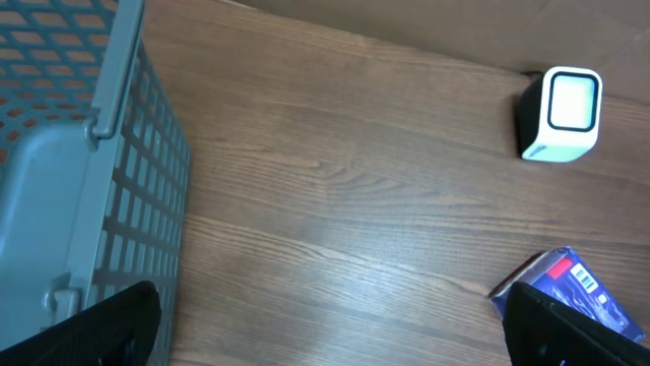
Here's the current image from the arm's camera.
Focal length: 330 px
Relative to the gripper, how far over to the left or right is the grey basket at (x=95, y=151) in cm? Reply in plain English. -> To be in line with the grey basket at (x=95, y=151), the fingertips should slide 14.7cm to the left.
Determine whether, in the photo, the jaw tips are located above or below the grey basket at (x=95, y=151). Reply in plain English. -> The jaw tips appear below the grey basket at (x=95, y=151) in the photo.
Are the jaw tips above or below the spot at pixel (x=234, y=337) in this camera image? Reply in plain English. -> The jaw tips appear above the spot at pixel (x=234, y=337) in the camera image.
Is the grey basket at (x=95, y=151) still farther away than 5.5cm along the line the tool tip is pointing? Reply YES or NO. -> YES
